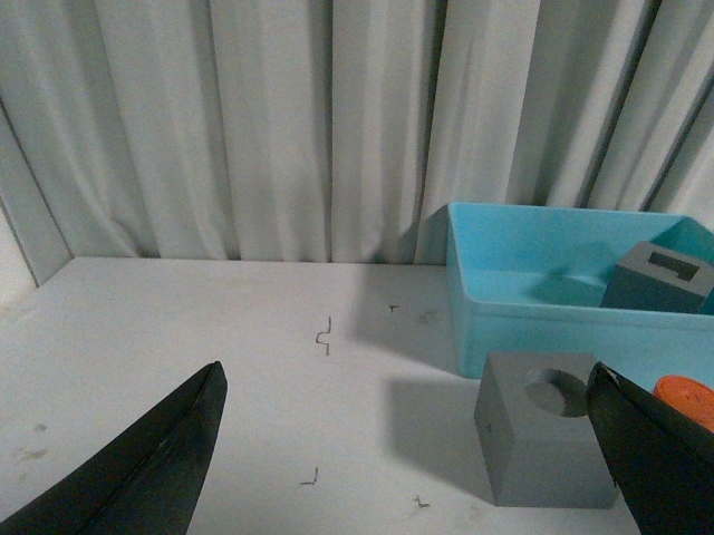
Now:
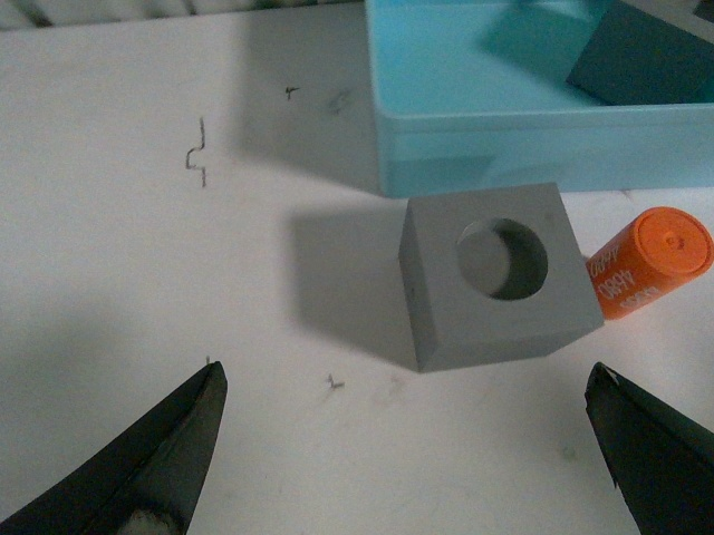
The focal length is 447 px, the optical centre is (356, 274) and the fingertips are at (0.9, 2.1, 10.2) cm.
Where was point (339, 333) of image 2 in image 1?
[426, 465]
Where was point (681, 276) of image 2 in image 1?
[703, 419]
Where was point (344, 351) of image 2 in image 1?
[430, 480]
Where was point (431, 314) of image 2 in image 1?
[507, 418]
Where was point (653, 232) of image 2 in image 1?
[673, 391]
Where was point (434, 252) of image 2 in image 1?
[508, 382]
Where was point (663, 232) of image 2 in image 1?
[680, 392]
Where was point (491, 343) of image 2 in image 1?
[555, 441]
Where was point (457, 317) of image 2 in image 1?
[527, 421]
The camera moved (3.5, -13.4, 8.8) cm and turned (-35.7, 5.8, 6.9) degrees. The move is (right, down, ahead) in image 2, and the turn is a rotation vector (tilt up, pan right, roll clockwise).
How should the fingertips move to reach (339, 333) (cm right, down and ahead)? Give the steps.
Match in image 1: (426, 465)
Lens distortion: small
Without the rotation = (426, 465) rotated by (35.7, -5.8, -6.9) degrees = (381, 168)
Shift in y = 168 - 333 = -165 px
Pixels from centre = 168 - 274 = -106 px
Depth = (focal length * move down - pixels from centre * move ahead) / shift = (447 * (-13.4) - (-106) * 8.8) / (-165) = (-5989.8 - (-932.8)) / (-165) = -5057 / (-165) = 30.6 cm
Right of the camera = (x - centre x) * depth / focal length = (339 - 356) * 30.6 / 447 = -1.2 cm
Down from the camera = (y - centre y) * depth / focal length = (333 - 274) * 30.6 / 447 = 4.0 cm
Offset = (right, down, depth) - fingertips = (-1.2, 4.0, 30.6) - (0.9, 2.1, 10.2) = (-2.1, 1.9, 20.4) cm
Between the fingers? no
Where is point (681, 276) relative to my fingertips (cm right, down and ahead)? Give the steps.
Match in image 1: (703, 419)
Lens distortion: small
Without the rotation = (703, 419) rotated by (35.7, -5.8, -6.9) degrees = (640, 92)
Shift in y = 92 - 276 = -184 px
Pixels from centre = 92 - 274 = -182 px
Depth = (focal length * move down - pixels from centre * move ahead) / shift = (447 * (-13.4) - (-182) * 8.8) / (-184) = (-5989.8 - (-1601.6)) / (-184) = -4388.2 / (-184) = 23.8 cm
Right of the camera ≈ 17.5 cm
Down from the camera ≈ 0.2 cm
Offset = (right, down, depth) - fingertips = (17.5, 0.2, 23.8) - (0.9, 2.1, 10.2) = (16.6, -1.9, 13.6) cm
Between the fingers? no
